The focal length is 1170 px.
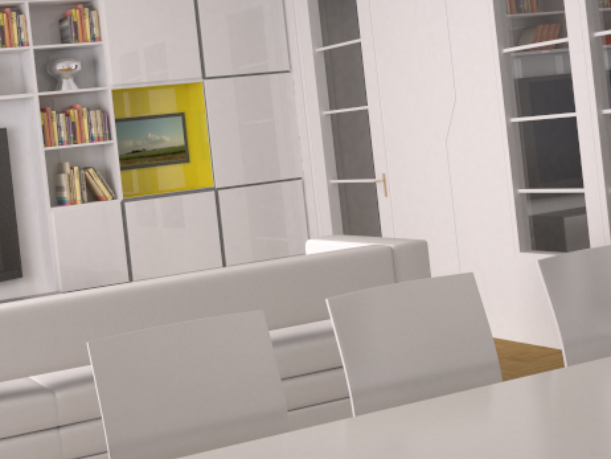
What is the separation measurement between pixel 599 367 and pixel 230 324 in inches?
36.0

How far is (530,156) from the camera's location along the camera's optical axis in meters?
6.73

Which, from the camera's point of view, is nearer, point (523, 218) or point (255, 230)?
point (523, 218)

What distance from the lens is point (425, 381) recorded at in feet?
10.5

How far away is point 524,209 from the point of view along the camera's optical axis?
6853mm

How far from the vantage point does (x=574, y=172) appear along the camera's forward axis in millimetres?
6427

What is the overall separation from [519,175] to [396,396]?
3.89 meters

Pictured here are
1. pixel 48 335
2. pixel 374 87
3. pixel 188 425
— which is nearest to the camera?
pixel 188 425

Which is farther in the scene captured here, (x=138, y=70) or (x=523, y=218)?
(x=138, y=70)

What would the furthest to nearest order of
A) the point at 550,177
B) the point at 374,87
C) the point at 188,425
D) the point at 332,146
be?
1. the point at 332,146
2. the point at 374,87
3. the point at 550,177
4. the point at 188,425

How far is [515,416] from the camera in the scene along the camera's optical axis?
8.39ft

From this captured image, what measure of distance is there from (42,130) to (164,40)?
112cm

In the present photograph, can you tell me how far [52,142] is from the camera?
27.0 feet

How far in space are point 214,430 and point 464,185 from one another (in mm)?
4554

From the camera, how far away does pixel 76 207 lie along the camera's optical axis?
8.25m

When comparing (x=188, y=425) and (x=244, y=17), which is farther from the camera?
(x=244, y=17)

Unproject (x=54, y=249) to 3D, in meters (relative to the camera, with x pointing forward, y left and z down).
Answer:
(8.20, 1.76, 0.14)

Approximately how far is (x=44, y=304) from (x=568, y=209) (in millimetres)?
3301

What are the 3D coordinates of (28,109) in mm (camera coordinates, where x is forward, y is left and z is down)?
(8270, 1981, -858)

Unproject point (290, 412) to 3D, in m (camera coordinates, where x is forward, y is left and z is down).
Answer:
(4.78, 0.06, 0.73)

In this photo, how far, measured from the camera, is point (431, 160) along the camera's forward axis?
753 centimetres

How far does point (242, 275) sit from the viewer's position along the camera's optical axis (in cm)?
465

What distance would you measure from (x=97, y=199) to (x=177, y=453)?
19.2 ft
